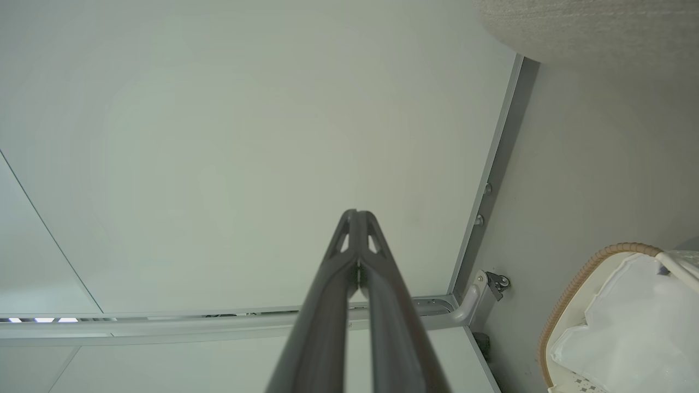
**Question:** Who's farther from the camera here, the surface at x=491, y=237 or the straight partition frames at x=491, y=144?
**Answer:** The surface at x=491, y=237.

**Question:** how far away is the surface at x=421, y=215 from the camera in this shot
**Answer:** About 76.0 centimetres.

**Question:** Depth comparison between the surface at x=324, y=79 and the surface at x=475, y=185: which is farther?
**Answer:** The surface at x=475, y=185.

**Question:** Which would the camera see as farther away: the surface at x=86, y=363 or the surface at x=167, y=144?
**Answer:** The surface at x=86, y=363.

**Question:** The surface at x=620, y=151 — depth?
**Answer:** About 43.1 centimetres.

**Question:** Estimate how far the surface at x=491, y=237 lies from the straight partition frames at x=491, y=144 in the physical scene.
**Answer:** About 29.6 centimetres.

